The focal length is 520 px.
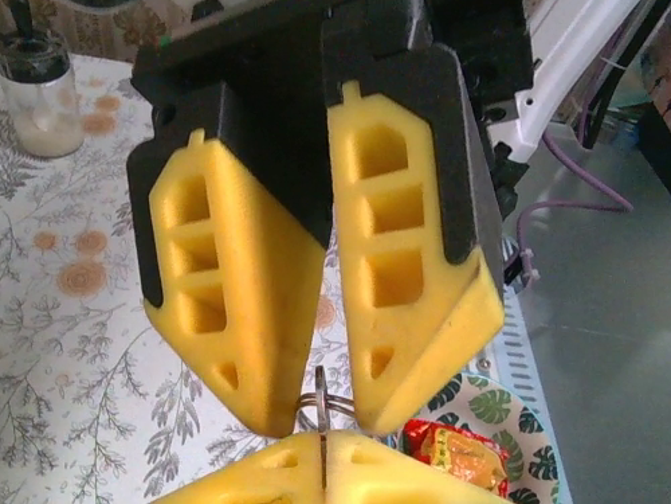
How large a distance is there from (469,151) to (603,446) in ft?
1.45

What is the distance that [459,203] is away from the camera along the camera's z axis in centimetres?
9.0

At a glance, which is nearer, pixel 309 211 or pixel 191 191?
pixel 191 191

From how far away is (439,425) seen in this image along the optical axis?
378 millimetres

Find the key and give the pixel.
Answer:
[321, 395]

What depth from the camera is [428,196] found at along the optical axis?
0.09 m

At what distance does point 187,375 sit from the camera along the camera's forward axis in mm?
403

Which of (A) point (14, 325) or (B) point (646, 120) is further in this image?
(B) point (646, 120)

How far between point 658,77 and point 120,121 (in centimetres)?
67.4

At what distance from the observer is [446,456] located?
354 millimetres

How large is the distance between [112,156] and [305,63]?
0.49 meters

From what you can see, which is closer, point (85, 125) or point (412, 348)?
point (412, 348)

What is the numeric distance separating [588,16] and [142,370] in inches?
16.34

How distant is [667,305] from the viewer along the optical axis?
0.57m

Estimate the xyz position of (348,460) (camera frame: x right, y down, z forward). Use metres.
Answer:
(0.002, 0.032, 0.079)

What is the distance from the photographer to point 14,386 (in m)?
0.37

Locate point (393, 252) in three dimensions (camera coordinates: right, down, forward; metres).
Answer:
(0.010, 0.000, 0.094)

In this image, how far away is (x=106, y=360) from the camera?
1.302 ft
